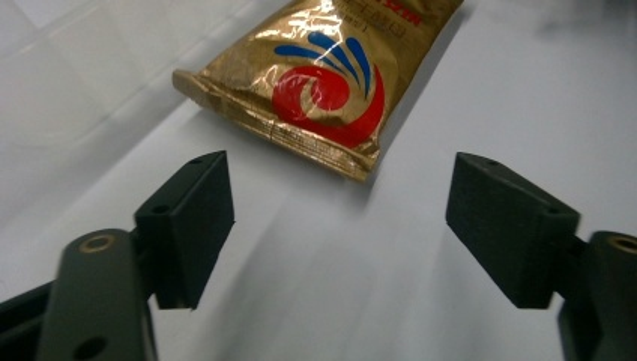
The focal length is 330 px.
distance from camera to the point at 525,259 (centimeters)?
7.4
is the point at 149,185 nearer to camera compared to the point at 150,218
No.
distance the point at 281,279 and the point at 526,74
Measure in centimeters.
18.5
